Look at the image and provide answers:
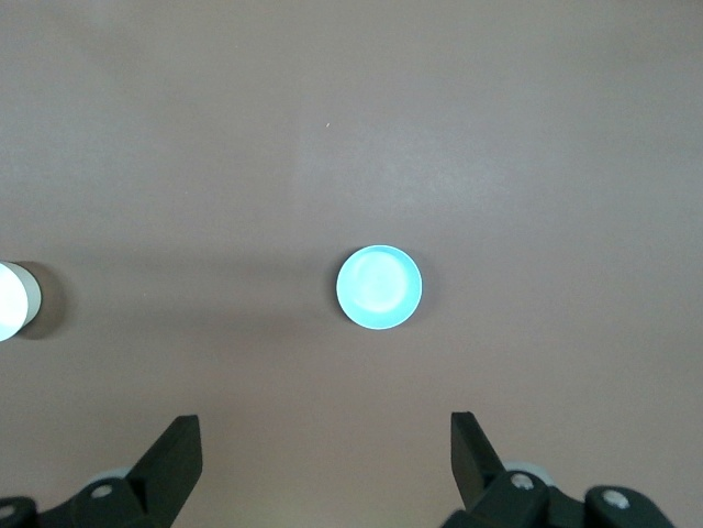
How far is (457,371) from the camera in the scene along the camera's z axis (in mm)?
660

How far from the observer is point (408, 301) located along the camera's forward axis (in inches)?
24.57

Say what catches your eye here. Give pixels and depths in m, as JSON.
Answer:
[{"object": "blue bowl", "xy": [379, 287], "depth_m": 0.625}]

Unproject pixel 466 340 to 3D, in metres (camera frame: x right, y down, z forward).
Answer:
(0.172, 0.115, 0.654)

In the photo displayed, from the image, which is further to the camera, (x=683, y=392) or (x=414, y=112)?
(x=683, y=392)

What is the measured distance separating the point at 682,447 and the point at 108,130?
101.4 centimetres

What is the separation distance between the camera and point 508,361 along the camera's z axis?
2.158 feet

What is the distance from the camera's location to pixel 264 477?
2.229 feet

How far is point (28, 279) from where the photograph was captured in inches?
23.38

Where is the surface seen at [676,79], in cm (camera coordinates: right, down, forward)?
(46.5, -26.9, 60.9)

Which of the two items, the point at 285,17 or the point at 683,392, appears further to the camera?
the point at 683,392

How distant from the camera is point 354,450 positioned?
0.675 m

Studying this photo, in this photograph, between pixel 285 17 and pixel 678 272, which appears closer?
pixel 285 17

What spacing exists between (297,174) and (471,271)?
297 millimetres

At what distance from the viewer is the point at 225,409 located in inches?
26.16

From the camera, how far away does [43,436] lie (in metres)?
0.664

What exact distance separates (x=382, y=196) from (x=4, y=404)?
0.668 meters

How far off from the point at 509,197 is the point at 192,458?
1.918ft
